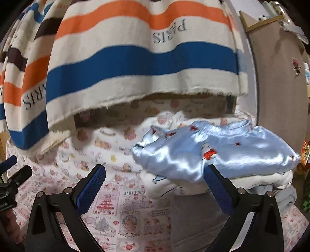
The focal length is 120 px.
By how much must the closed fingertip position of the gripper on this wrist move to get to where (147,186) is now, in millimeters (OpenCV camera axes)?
(-12, 43, 29)

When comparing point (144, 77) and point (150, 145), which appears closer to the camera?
point (150, 145)

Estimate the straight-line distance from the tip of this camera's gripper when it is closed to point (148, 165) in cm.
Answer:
2.7

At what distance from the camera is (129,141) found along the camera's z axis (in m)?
0.287

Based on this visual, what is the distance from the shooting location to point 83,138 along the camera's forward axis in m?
0.270

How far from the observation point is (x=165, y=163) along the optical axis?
0.141 metres

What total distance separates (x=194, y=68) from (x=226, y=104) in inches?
6.41

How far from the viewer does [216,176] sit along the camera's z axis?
84 millimetres

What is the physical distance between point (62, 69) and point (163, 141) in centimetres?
23.3

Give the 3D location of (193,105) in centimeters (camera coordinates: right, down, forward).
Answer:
(13.0, -8.7, 38.8)

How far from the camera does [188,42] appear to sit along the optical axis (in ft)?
0.643

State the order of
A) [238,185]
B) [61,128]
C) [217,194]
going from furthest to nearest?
[61,128] → [238,185] → [217,194]

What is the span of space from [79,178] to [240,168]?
0.403 metres

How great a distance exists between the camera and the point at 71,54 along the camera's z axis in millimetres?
158

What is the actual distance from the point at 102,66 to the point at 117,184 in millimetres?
274

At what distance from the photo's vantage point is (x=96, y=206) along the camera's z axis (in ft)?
0.656

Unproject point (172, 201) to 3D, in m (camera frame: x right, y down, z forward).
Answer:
(0.035, 0.146, 0.213)

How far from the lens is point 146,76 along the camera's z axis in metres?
0.236

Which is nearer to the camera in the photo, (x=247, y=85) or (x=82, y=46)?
(x=82, y=46)

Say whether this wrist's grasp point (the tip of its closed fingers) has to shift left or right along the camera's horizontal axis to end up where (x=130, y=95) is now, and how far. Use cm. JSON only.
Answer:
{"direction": "left", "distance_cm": 4.5}

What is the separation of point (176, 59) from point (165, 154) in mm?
225

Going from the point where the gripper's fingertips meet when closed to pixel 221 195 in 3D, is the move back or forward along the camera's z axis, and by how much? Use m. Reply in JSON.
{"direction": "back", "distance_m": 0.060}

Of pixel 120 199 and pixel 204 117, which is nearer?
pixel 120 199

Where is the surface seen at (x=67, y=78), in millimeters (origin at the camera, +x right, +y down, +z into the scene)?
(-170, -102, 168)

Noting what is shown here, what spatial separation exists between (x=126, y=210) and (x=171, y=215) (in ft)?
0.296

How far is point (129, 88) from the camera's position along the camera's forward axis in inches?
7.91

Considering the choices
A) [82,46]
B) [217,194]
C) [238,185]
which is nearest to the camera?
[217,194]
